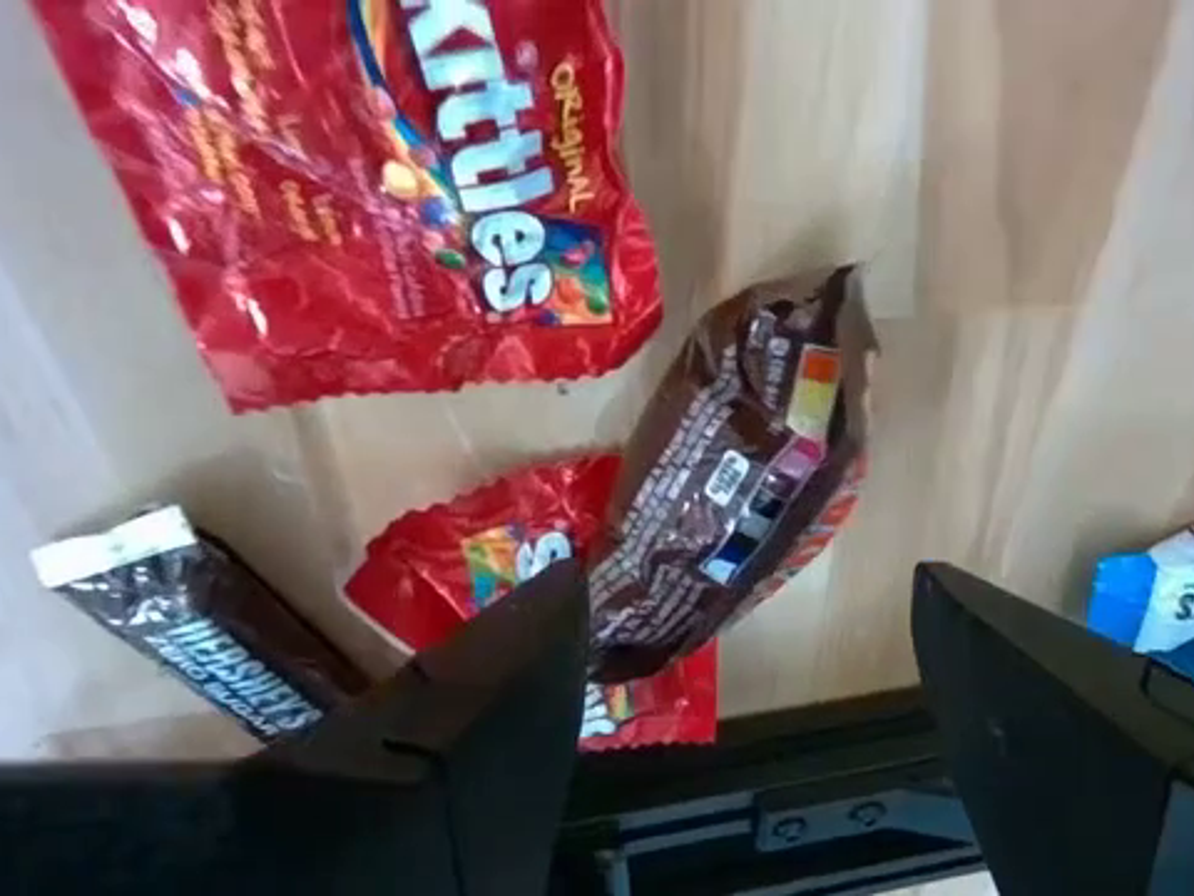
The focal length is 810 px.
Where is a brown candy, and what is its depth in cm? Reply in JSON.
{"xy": [735, 474], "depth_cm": 12.8}
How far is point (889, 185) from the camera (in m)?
0.130
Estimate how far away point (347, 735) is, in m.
0.061
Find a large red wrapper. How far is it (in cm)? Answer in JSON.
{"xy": [376, 202], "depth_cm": 11.1}
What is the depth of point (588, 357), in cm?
13.2
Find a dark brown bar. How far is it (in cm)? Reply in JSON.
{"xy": [192, 620], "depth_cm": 13.9}
